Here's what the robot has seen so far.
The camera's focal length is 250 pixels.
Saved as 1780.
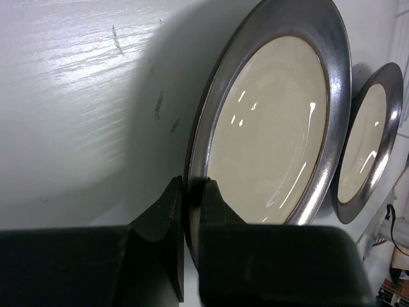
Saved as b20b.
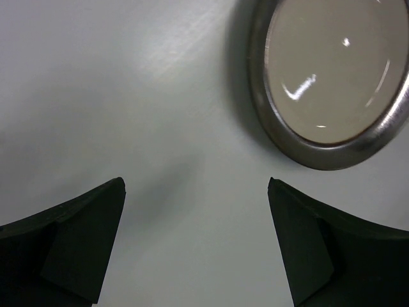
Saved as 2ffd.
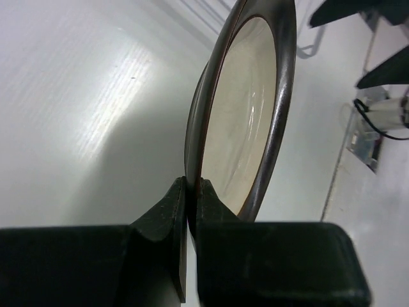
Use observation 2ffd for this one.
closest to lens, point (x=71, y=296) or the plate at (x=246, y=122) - Point (x=71, y=296).
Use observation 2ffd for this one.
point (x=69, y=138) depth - 278 mm.
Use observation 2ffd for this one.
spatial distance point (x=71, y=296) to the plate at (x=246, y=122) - 192 mm.
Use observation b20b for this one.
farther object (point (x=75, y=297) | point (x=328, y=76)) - Point (x=328, y=76).
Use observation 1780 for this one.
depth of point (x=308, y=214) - 251 mm.
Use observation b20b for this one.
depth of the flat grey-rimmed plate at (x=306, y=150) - 257 mm.
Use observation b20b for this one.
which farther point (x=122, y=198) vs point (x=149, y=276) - Point (x=149, y=276).
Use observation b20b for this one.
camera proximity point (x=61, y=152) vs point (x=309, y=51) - Point (x=61, y=152).
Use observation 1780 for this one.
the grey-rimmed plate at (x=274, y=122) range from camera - 202 mm.
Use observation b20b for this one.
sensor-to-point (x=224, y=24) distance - 216 mm.
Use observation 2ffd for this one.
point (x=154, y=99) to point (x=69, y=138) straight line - 112 mm.
